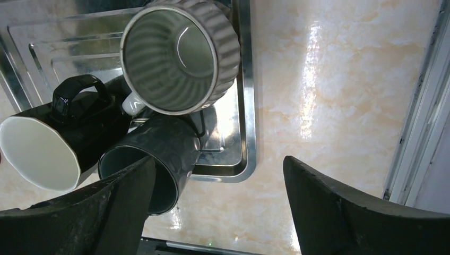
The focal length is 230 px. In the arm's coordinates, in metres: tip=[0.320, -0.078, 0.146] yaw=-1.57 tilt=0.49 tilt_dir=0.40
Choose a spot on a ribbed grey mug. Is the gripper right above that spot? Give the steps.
Ribbed grey mug: at (181, 53)
Spot straight below the gripper: (243, 103)
Gap right in the image ~ -0.071 m
Gap up in the image ~ 0.052 m
Image right, in the arm's axes = (cos(yaw), sin(yaw)) = (cos(-1.57), sin(-1.57)) = (0.001, -1.000)
Image up, in the arm's axes = (-sin(yaw), cos(yaw)) = (1.000, 0.001)
Move = gap right * image right + gap up * image up = -0.071 * (0.001, -1.000) + 0.052 * (1.000, 0.001) = (0.052, 0.071) m
Goal = tip + move = (0.320, -0.078) + (0.052, 0.071) = (0.372, -0.007) m
Distance to move = sqrt(0.052**2 + 0.071**2) = 0.088 m
Lined up (within 0.02 m)? 0.088 >= 0.02, so no
